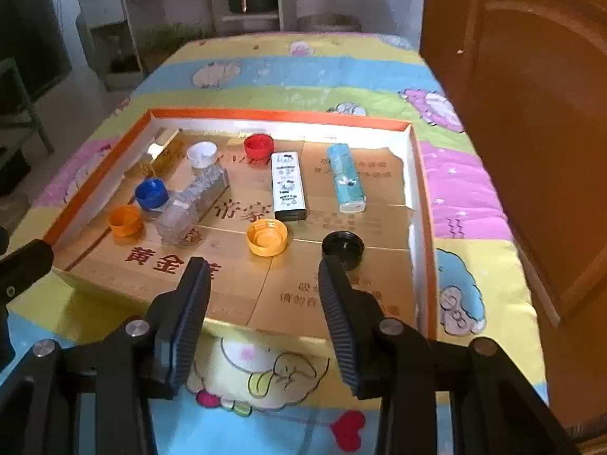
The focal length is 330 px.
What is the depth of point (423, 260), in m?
0.20
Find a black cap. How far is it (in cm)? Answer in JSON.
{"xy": [343, 247], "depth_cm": 22.4}
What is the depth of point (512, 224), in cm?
46.7
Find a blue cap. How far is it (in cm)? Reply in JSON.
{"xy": [152, 193], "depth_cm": 28.5}
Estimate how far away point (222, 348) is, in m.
0.19
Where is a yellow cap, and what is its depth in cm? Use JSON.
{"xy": [266, 237], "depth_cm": 24.6}
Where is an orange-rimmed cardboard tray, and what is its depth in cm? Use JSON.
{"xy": [421, 193], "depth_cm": 24.1}
